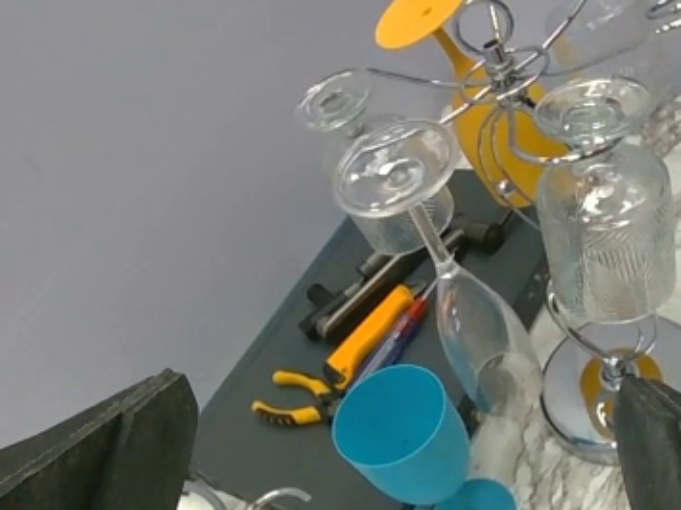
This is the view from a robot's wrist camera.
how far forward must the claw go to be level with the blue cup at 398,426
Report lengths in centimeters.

20.7 cm

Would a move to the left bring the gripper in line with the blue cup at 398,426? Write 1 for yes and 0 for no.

1

